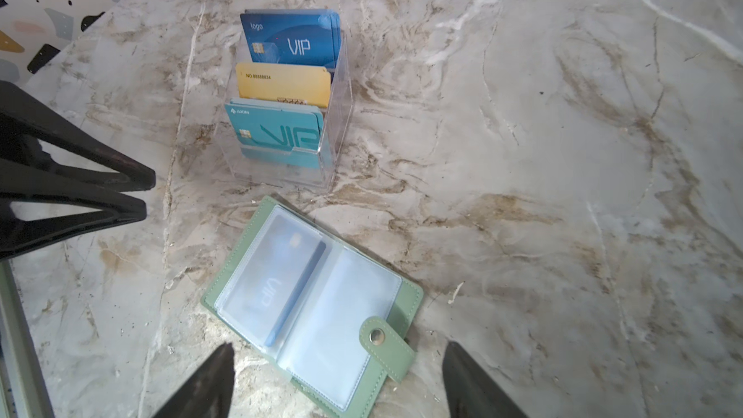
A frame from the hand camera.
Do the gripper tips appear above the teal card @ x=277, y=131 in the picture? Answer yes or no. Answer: no
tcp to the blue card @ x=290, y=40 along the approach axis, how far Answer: approx. 217 mm
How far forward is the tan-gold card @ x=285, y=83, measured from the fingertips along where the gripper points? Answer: approx. 197 mm
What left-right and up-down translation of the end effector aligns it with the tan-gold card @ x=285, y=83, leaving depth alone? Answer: left: 42 mm and up: 60 mm
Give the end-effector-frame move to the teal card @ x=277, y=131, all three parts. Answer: left: 51 mm, up: 24 mm and forward: 183 mm
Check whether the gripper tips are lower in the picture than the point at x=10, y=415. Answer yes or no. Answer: no
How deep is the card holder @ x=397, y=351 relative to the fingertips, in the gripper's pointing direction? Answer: approx. 62 mm
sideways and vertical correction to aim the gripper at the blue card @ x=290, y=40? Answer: left: 38 mm and up: 91 mm
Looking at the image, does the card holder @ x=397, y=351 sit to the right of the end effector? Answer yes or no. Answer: yes
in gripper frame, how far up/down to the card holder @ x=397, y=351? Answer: down: 82 mm
